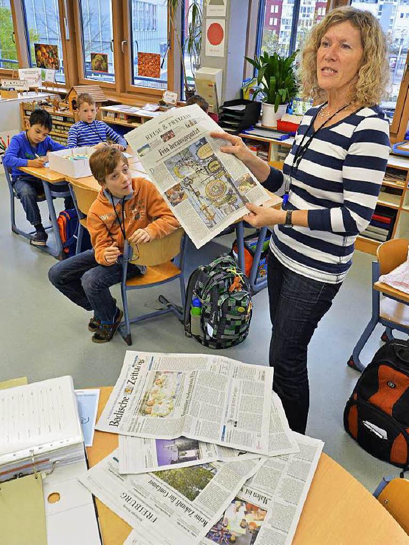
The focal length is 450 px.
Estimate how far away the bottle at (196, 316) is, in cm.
257.4
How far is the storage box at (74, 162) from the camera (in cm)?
325.4
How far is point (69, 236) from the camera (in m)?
3.50
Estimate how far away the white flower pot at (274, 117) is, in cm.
419.1
